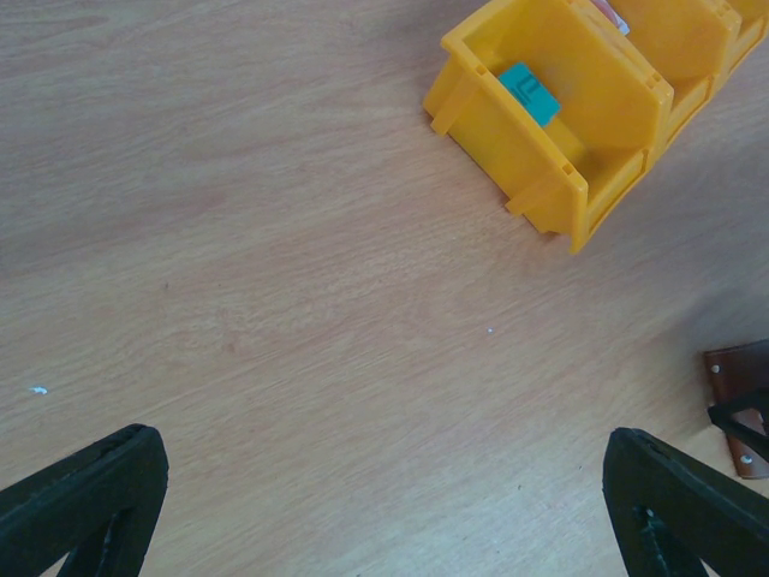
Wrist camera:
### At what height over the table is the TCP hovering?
~0.224 m.

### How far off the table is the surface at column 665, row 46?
~0.034 m.

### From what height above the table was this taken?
~0.322 m.

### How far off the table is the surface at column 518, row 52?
~0.021 m.

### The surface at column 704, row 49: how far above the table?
~0.055 m.

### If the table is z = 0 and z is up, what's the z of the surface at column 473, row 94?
~0.061 m.

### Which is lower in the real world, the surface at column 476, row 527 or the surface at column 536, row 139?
The surface at column 476, row 527.

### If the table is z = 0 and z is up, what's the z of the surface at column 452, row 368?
~0.000 m.

